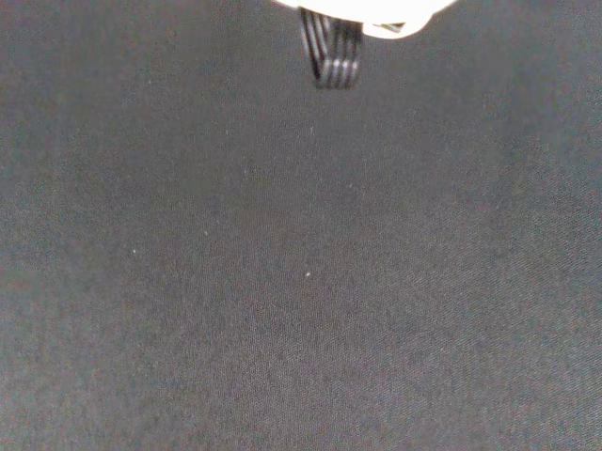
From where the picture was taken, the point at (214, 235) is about 23cm away.
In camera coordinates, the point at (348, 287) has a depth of 23cm.
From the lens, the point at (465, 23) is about 22cm away.
